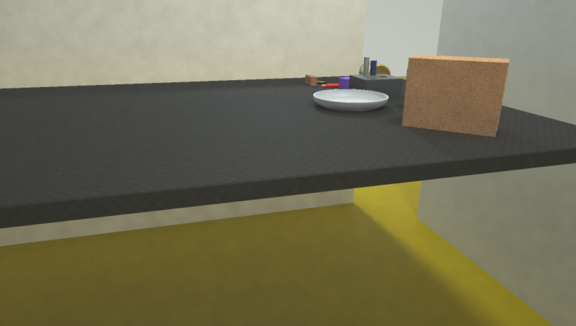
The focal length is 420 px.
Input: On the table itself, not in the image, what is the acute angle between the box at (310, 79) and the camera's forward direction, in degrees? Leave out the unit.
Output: 18
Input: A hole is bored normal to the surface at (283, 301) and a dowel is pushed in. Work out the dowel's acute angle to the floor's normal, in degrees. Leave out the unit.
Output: 0
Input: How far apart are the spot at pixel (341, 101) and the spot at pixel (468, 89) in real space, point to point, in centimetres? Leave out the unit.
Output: 35.7
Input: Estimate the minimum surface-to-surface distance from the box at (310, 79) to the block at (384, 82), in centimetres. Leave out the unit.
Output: 13.5
